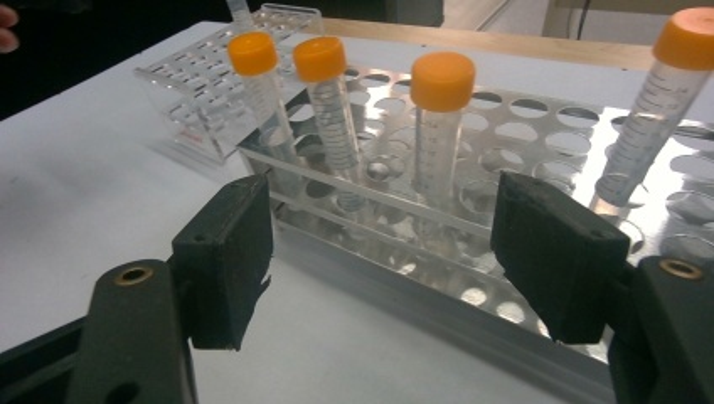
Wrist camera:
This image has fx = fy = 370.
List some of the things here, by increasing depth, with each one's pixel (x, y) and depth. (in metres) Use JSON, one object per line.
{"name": "metal test tube rack", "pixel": [381, 219], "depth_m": 0.187}
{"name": "clear plastic tube rack", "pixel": [197, 93], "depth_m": 0.273}

